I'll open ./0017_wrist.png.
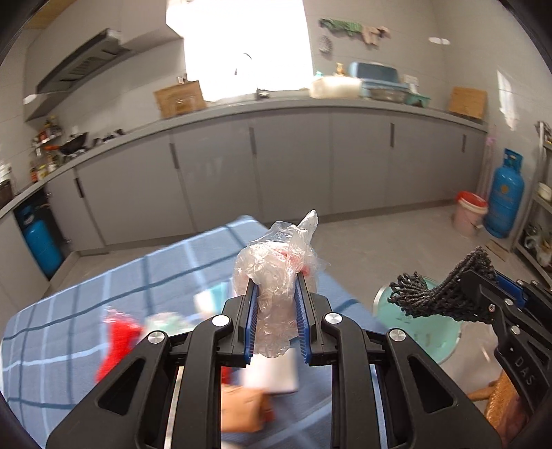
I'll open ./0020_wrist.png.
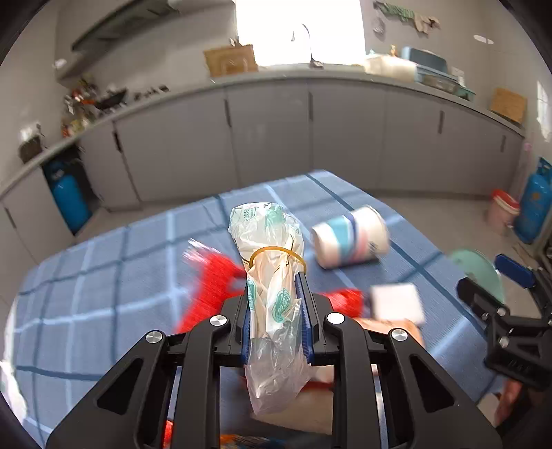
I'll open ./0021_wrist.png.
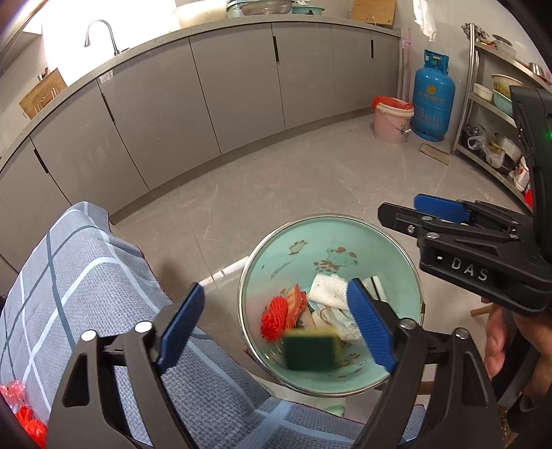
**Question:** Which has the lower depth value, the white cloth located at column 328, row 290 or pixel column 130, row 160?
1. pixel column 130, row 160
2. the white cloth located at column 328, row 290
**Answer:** 2. the white cloth located at column 328, row 290

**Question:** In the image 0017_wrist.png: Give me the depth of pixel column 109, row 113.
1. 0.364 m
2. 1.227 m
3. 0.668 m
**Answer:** 2. 1.227 m

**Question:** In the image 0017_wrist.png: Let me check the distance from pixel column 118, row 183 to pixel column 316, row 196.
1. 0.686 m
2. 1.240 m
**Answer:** 2. 1.240 m

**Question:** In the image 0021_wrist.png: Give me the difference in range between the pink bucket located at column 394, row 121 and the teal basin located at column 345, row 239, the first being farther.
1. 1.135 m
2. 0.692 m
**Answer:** 2. 0.692 m

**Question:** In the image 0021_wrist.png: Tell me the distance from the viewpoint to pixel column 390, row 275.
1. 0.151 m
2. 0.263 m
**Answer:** 2. 0.263 m

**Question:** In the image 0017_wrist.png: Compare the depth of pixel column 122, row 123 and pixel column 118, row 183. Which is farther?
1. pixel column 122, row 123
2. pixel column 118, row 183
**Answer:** 1. pixel column 122, row 123

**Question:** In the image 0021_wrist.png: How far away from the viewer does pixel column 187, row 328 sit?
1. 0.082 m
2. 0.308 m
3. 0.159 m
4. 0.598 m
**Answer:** 1. 0.082 m

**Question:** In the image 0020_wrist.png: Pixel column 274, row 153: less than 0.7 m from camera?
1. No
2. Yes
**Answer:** 1. No

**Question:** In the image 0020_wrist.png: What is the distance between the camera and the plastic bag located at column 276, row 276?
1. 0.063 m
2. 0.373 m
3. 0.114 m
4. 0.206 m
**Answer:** 3. 0.114 m

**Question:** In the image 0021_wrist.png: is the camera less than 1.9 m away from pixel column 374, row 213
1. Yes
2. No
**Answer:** 1. Yes

